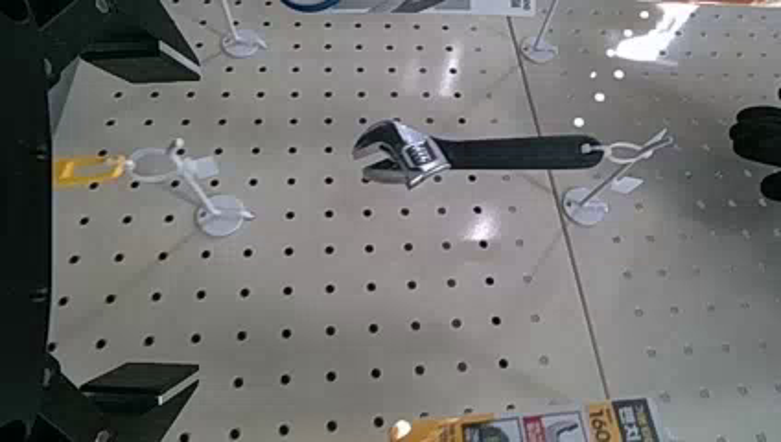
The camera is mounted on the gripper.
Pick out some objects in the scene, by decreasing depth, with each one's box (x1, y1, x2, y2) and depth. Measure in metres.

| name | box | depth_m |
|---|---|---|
| white pegboard hook | [521, 0, 560, 64] | 0.392 |
| white pegboard hook | [221, 0, 267, 59] | 0.361 |
| white pegboard hook | [562, 129, 674, 227] | 0.324 |
| black object | [433, 134, 602, 169] | 0.233 |
| yellow plastic object | [53, 155, 125, 188] | 0.219 |

